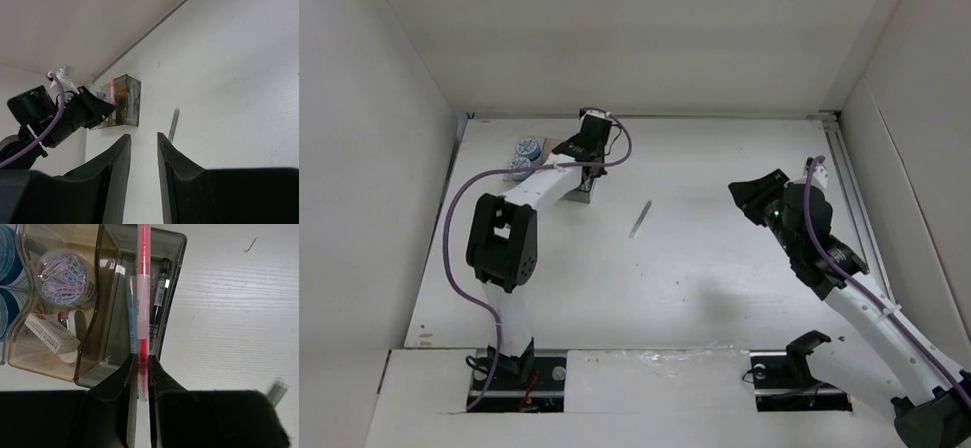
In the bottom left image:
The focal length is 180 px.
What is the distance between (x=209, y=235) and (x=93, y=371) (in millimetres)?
213

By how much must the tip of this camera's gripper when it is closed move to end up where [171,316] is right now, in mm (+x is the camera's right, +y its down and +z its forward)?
(32, -44, 82)

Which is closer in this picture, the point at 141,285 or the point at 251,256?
the point at 141,285

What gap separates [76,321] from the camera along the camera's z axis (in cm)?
22.2

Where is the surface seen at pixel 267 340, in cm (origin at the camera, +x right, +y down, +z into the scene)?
(14.1, 0.2, 22.0)

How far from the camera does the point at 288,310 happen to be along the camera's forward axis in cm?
21.4

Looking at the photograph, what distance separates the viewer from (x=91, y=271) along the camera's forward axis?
0.197 metres

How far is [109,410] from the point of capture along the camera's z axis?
0.047 m

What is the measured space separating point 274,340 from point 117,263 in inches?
8.47

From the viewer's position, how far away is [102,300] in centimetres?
20.8

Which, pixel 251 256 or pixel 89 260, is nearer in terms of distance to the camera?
pixel 251 256

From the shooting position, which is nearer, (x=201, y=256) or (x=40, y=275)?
(x=40, y=275)

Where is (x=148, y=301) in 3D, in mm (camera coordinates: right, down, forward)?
(-2, -29, 142)

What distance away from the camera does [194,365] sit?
0.770 ft

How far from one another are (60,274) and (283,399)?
11.79 inches

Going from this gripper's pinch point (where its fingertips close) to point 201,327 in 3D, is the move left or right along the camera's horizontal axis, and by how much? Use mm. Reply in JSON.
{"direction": "right", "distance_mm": 69}

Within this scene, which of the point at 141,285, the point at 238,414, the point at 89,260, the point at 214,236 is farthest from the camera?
the point at 89,260

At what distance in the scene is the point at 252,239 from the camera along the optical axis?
211 mm

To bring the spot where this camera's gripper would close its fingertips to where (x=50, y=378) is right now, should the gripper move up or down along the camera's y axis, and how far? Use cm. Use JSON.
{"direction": "down", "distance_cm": 4.1}

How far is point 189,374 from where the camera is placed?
0.237 meters

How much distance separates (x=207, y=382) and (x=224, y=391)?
0.703ft

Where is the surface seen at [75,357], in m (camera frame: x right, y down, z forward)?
(-0.092, 0.023, 0.221)

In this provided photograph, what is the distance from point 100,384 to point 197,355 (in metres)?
0.168

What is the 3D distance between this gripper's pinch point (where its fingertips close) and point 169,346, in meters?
0.092

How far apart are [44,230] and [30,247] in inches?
1.05

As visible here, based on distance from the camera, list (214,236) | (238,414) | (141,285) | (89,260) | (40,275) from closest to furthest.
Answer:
(238,414), (141,285), (40,275), (214,236), (89,260)

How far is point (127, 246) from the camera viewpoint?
0.696 ft
